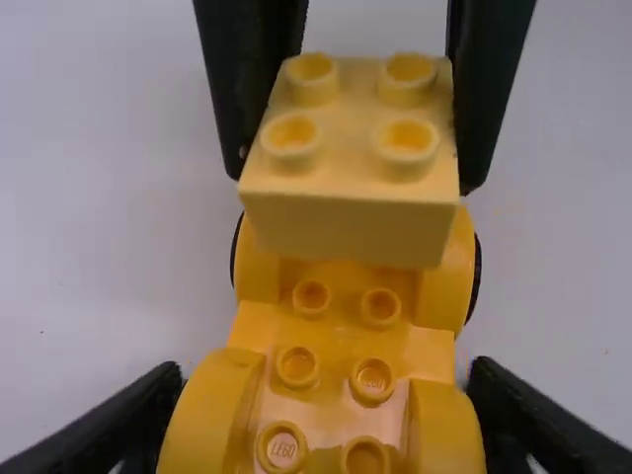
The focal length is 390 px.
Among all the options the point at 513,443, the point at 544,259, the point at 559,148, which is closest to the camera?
the point at 513,443

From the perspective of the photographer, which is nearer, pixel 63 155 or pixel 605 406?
pixel 605 406

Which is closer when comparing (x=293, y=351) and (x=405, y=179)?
(x=405, y=179)

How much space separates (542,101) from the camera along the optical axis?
16.8cm

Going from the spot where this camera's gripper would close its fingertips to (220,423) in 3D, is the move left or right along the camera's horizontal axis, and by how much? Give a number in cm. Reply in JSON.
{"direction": "left", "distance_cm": 1.9}

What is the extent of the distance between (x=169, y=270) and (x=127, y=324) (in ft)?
0.07

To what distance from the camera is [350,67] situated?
0.229 feet

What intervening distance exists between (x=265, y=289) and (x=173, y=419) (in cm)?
3.1

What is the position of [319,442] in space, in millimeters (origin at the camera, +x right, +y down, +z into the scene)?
(-1, 39, 73)

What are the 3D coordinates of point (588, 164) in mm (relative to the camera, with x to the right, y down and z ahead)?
(101, -29, 146)

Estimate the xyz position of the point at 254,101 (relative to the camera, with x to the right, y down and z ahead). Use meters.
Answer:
(-0.011, -0.022, 0.061)

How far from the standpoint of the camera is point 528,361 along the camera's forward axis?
0.10m

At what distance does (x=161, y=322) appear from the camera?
4.42 inches

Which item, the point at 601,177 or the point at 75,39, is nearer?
the point at 601,177

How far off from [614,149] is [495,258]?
0.08 metres

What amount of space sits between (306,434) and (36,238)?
0.379 ft

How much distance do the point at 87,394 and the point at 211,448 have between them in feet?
0.19

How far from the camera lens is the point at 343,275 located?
0.294 feet

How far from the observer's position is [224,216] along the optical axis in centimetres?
13.4

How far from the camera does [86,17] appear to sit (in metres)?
0.21

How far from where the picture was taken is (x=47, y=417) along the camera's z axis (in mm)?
98

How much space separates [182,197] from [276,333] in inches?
3.01

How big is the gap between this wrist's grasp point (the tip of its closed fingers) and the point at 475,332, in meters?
0.05

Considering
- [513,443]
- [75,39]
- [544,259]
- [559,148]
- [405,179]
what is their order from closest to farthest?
[405,179], [513,443], [544,259], [559,148], [75,39]

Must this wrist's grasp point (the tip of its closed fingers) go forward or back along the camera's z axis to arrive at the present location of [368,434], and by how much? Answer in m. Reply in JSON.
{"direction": "back", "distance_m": 0.021}

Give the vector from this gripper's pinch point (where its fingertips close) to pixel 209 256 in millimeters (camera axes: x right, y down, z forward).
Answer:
(-38, -29, 30)

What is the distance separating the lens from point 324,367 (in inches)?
3.17
